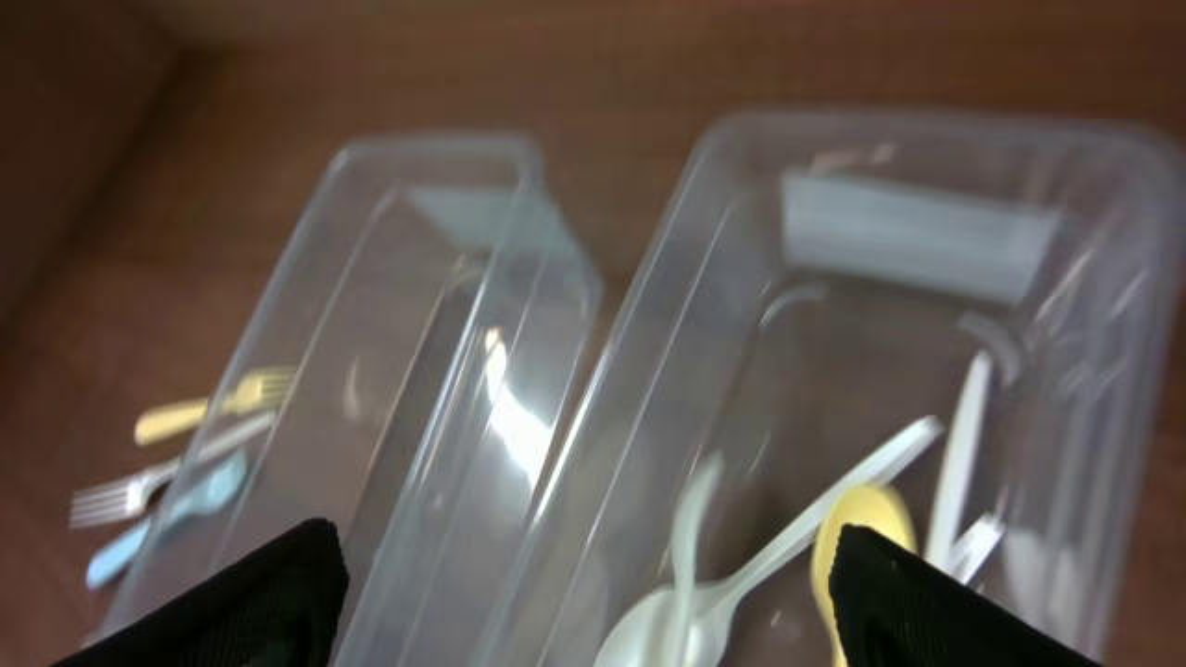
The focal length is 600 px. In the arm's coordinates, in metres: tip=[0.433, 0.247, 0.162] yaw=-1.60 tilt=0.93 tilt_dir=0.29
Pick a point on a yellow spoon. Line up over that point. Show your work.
Yellow spoon: at (871, 506)
Where the gripper would land: (754, 586)
Error right in the picture ≈ 0.047 m
Error up in the picture ≈ 0.026 m
Picture right, in the arm's axes = (cos(yaw), sin(yaw)) = (cos(-1.60), sin(-1.60)) = (-0.029, -1.000)
Picture up, in the arm's axes = (-sin(yaw), cos(yaw)) = (1.000, -0.029)
Move = error right × picture right + error up × picture up = 0.047 × (-0.029, -1.000) + 0.026 × (1.000, -0.029) = (0.025, -0.048) m
New position = tip + move = (0.433, 0.247) + (0.025, -0.048) = (0.458, 0.199) m
Distance to move = √(0.025² + (-0.048)²) = 0.054 m
Lined up already (within 0.02 m)? 0.054 ≥ 0.02, so no
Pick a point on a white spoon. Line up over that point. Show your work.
White spoon: at (727, 586)
Where the gripper would land: (754, 586)
Error right in the picture ≈ -0.010 m
Error up in the picture ≈ 0.001 m
Picture right, in the arm's axes = (cos(yaw), sin(yaw)) = (cos(-1.60), sin(-1.60)) = (-0.029, -1.000)
Picture up, in the arm's axes = (-sin(yaw), cos(yaw)) = (1.000, -0.029)
Move = error right × picture right + error up × picture up = -0.010 × (-0.029, -1.000) + 0.001 × (1.000, -0.029) = (0.001, 0.010) m
New position = tip + move = (0.433, 0.247) + (0.001, 0.010) = (0.434, 0.257) m
Distance to move = √(0.001² + 0.010²) = 0.010 m
Lined up already (within 0.02 m)? 0.010 < 0.02, so yes
